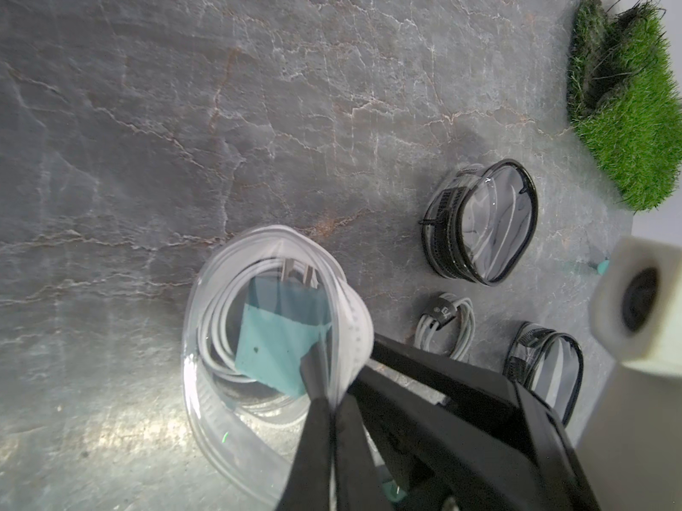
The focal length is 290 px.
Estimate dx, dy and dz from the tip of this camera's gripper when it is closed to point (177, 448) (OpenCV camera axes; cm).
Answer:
(-7.8, 4.3, 4.7)

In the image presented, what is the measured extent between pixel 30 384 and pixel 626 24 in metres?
0.660

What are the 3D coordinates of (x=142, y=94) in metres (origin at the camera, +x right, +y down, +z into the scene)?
(-0.090, -0.068, 0.124)

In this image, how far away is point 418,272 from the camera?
0.785 feet

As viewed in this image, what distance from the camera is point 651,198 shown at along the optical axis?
527 mm

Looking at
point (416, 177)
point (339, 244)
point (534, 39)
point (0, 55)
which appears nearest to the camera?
point (0, 55)

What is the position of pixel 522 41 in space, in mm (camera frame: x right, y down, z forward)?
(187, -209, 307)

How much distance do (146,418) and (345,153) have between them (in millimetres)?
176

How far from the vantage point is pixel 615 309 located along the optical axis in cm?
8.1

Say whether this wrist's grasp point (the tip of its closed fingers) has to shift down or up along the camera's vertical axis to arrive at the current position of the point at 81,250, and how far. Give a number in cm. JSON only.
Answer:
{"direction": "up", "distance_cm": 5.1}

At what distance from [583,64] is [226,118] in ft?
1.449

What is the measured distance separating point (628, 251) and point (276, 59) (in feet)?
0.559

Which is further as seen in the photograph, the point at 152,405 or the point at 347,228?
the point at 347,228

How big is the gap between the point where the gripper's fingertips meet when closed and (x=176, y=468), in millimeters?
106

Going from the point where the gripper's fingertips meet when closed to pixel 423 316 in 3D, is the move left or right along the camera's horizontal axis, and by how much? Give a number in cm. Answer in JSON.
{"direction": "right", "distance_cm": 7.3}

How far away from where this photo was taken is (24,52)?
0.102 m

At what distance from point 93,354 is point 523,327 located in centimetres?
39.2

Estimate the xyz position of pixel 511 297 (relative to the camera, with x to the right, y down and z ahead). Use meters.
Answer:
(0.188, 0.044, 0.330)

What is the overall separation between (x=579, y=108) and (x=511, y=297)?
24.0cm

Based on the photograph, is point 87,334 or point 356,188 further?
point 356,188

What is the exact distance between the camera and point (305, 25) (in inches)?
6.59

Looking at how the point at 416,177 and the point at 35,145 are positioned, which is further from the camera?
the point at 416,177

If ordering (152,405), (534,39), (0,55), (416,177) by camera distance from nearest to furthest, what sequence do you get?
(0,55) → (152,405) → (416,177) → (534,39)

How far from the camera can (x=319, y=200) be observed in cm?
18.1

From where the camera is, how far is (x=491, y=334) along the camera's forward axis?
311 millimetres

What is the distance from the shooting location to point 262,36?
153mm

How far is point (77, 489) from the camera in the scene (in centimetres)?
12.0
